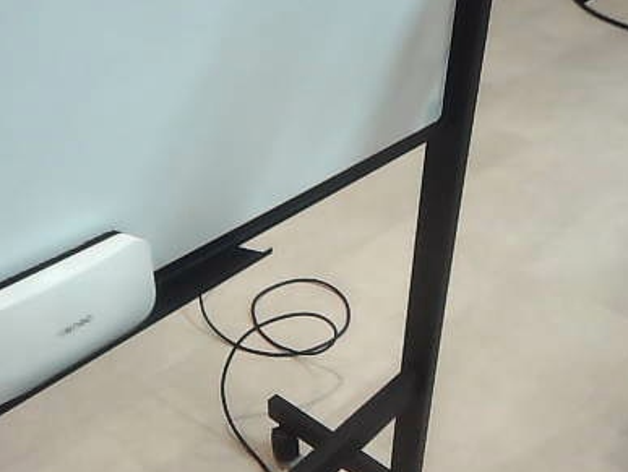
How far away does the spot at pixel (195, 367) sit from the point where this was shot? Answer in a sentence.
Seen from the camera, the spot at pixel (195, 367) lies at a depth of 138.8 cm.
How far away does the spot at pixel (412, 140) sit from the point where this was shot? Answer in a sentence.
Seen from the camera, the spot at pixel (412, 140) lies at a depth of 69.6 cm.
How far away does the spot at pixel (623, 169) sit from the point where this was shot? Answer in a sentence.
Seen from the camera, the spot at pixel (623, 169) lies at a depth of 205.9 cm.
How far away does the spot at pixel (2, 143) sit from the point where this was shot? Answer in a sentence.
Seen from the camera, the spot at pixel (2, 143) lies at a depth of 37.5 cm.
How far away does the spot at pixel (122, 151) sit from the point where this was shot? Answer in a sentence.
Seen from the camera, the spot at pixel (122, 151) lies at a depth of 43.7 cm.
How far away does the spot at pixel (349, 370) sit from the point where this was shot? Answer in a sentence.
Seen from the camera, the spot at pixel (349, 370) lies at a depth of 138.5 cm.
